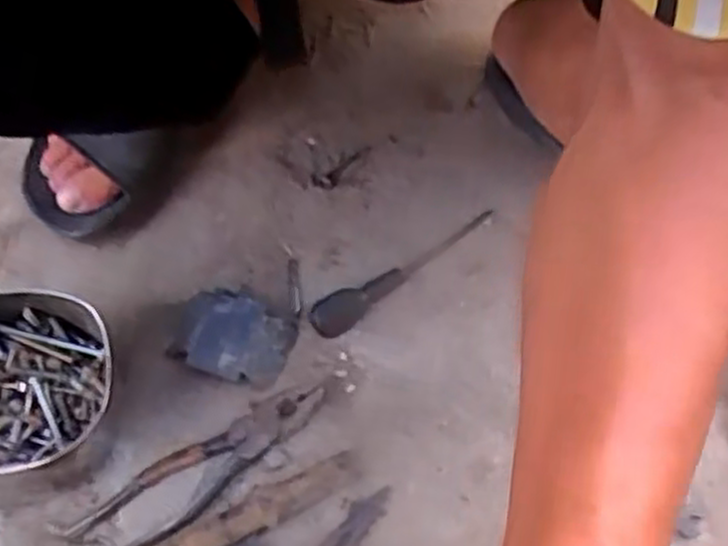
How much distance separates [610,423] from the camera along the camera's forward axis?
9.34 inches

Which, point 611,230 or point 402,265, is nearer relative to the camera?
point 611,230

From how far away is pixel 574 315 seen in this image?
273 millimetres

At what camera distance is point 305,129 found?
0.672 m

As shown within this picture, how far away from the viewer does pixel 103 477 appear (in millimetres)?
576

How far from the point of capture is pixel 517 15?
635 millimetres

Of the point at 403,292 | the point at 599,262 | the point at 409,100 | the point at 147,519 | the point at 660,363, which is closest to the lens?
the point at 660,363

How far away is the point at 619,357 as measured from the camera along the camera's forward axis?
249 millimetres

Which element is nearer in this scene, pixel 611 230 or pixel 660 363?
pixel 660 363

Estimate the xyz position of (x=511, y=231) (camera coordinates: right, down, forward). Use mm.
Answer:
(123, -35, 653)

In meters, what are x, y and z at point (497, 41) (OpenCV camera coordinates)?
(0.112, -0.194, 0.655)

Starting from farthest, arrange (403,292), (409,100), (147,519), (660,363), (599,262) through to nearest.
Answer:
(409,100) → (403,292) → (147,519) → (599,262) → (660,363)

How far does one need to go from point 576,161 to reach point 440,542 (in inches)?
13.74

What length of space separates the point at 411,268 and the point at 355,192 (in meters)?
0.086

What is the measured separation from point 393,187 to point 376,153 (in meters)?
0.033

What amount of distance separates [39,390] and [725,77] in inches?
18.55

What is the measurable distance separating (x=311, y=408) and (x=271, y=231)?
0.513 feet

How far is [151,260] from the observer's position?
634 millimetres

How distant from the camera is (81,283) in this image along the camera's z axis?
0.620 metres

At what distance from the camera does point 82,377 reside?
1.842 ft

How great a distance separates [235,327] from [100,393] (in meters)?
0.103

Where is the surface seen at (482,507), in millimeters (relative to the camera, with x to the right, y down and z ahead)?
(88, 174, 582)

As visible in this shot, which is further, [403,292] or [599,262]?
[403,292]
